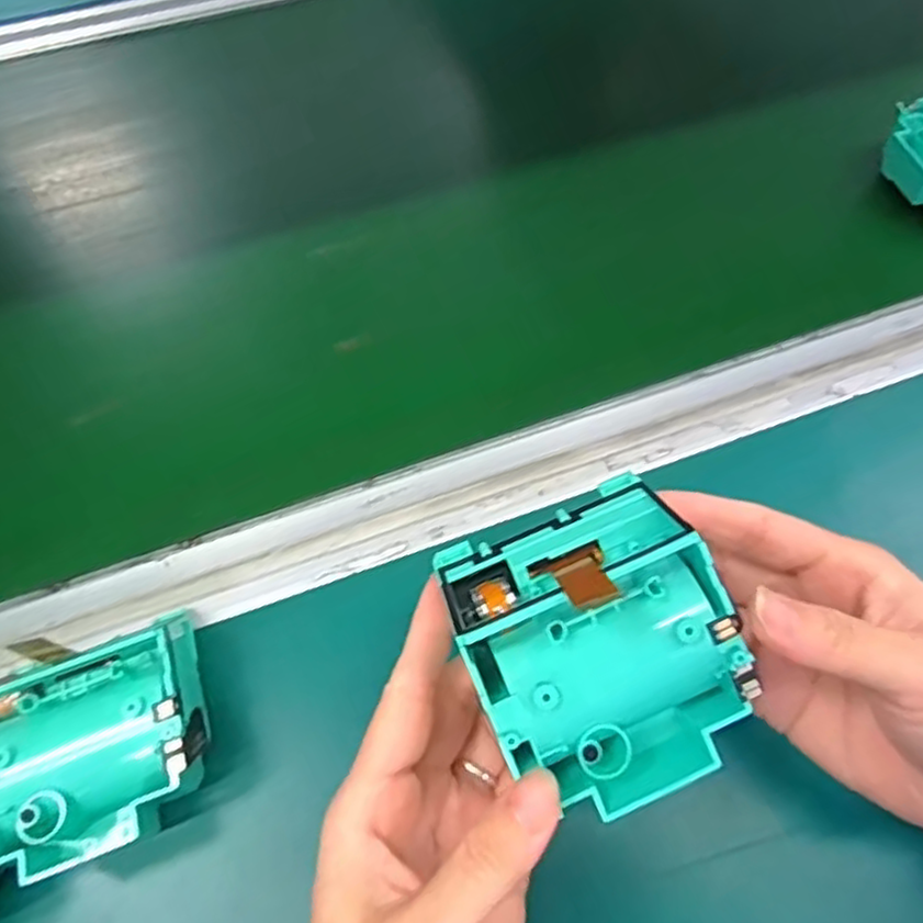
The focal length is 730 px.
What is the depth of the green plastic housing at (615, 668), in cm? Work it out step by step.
Opposite edges: (558, 510), (675, 790)
Physical span: about 9.1 cm
Span in the image = sqrt((675 - 558)^2 + (790 - 510)^2) = 303 px
Depth = focal length * physical span / span in the image = 730 * 9.1 / 303 = 21.9 cm
